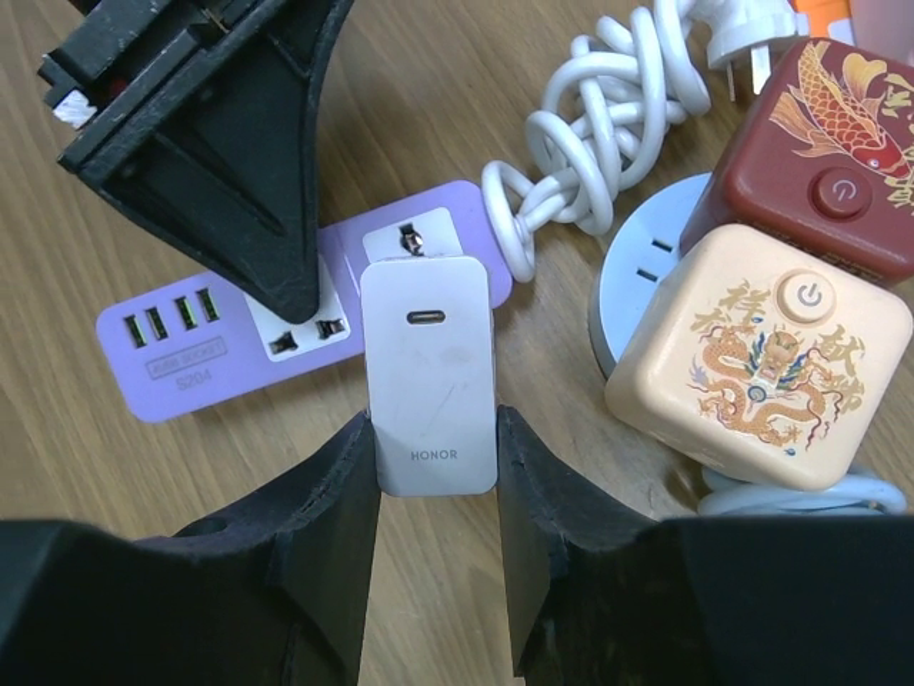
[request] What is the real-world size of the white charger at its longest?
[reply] 5.6 cm
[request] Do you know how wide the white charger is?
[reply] 2.9 cm
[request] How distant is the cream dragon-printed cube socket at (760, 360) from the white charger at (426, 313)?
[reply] 8.2 cm
